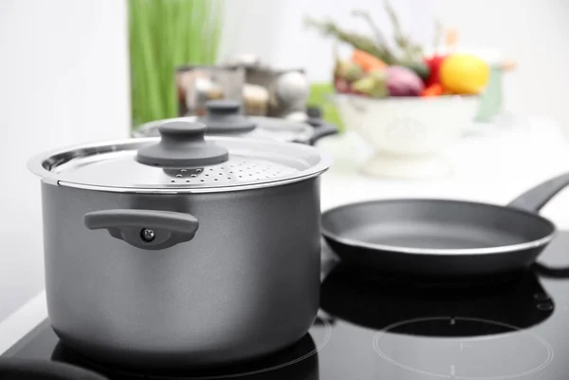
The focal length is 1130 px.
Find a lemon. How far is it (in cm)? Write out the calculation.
Location: (464, 74)
Opposite edges: (439, 71), (488, 76)
Size in the image = sqrt((488 - 439)**2 + (76 - 71)**2) = 49 px
Real size ~ 8.1 cm
Depth = focal length * real size / size in the image = 1130 * 8.1 / 49 = 186.8 cm
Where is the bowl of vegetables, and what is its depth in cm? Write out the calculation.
Location: (405, 98)
Opposite edges: (308, 20), (450, 143)
Size in the image = sqrt((450 - 308)**2 + (143 - 20)**2) = 188 px
Real size ~ 30.9 cm
Depth = focal length * real size / size in the image = 1130 * 30.9 / 188 = 185.7 cm
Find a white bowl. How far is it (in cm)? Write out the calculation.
Location: (407, 130)
Opposite edges: (348, 128), (471, 121)
Size in the image = sqrt((471 - 348)**2 + (128 - 121)**2) = 123 px
Real size ~ 20.3 cm
Depth = focal length * real size / size in the image = 1130 * 20.3 / 123 = 186.5 cm
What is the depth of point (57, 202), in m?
1.112
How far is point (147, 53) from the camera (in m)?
2.012
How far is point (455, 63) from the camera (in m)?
1.847
